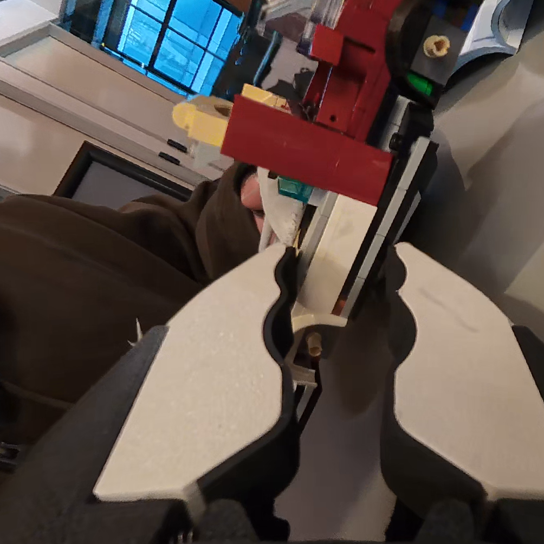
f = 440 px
The camera is separated from the spot at pixel (x=90, y=394) by 0.08 metres.
The nearer to the camera, of the spot at pixel (x=247, y=431) and the spot at pixel (x=123, y=27), is the spot at pixel (x=247, y=431).
Looking at the spot at pixel (x=490, y=258) and the spot at pixel (x=476, y=401), the one further back is the spot at pixel (x=490, y=258).
Taking depth into account, the spot at pixel (x=123, y=27) and the spot at pixel (x=490, y=258) are 5.49 metres apart.
The spot at pixel (x=109, y=381) has a depth from the camera of 0.09 metres.
